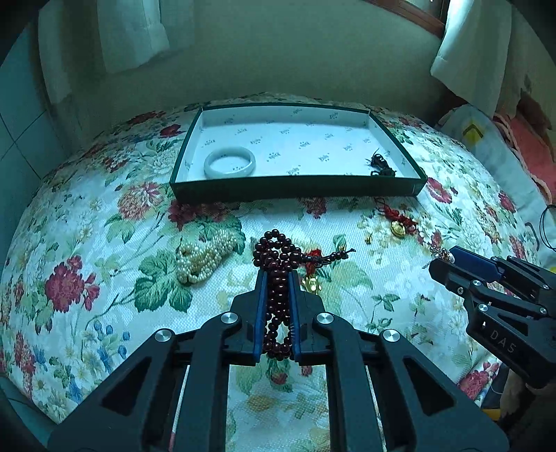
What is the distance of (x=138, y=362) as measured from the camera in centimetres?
4.9

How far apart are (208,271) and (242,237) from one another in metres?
0.050

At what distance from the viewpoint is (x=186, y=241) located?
0.206 m

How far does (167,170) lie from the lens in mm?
272

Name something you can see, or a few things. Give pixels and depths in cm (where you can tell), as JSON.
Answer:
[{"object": "dark red bead bracelet", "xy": [278, 257]}, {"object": "white jade bangle", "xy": [229, 163]}, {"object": "gold ingot", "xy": [397, 225], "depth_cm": 22.6}]

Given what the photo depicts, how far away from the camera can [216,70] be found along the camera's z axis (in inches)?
17.65

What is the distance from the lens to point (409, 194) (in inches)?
10.37

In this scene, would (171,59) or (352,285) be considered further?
(171,59)

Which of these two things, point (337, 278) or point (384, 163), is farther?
point (384, 163)

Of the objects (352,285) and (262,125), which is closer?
(352,285)

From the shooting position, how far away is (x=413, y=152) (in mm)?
351

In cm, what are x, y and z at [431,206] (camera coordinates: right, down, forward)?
(23.3, -2.8, 26.2)

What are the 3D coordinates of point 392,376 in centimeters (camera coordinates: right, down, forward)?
(3.6, 4.8, 4.7)

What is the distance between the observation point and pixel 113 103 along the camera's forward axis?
16.35 inches

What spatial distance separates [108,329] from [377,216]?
0.321 meters

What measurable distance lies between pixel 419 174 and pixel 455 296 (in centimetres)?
17.6

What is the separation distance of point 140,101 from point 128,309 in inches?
22.58

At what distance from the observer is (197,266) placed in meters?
0.183
